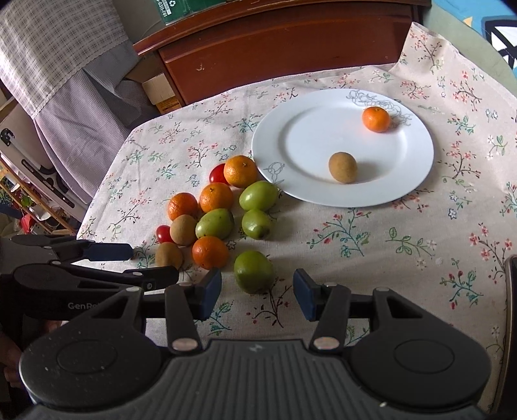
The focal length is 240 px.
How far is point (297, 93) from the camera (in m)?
0.313
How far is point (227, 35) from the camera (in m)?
0.292
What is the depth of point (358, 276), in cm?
16.3
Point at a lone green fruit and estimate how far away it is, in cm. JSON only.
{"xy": [254, 271], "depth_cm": 16.4}
